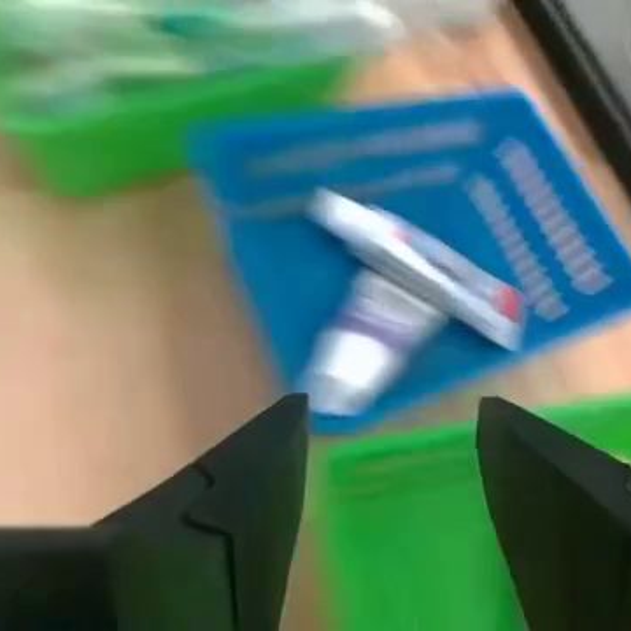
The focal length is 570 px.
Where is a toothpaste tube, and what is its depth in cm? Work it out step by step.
Position in the image: (393, 246)
Endpoints: (313, 200), (522, 324)
Span in the image = √((522 - 313)² + (324 - 200)²) = 243 px
Actual span ≈ 11.1 cm
Depth = focal length · actual span / span in the image = 570 · 11.1 / 243 = 26.0 cm
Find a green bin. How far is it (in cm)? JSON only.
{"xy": [412, 558], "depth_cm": 20.7}
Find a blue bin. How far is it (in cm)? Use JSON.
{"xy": [454, 160], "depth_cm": 26.7}
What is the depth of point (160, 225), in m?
0.24
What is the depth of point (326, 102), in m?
0.25
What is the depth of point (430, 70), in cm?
33.0
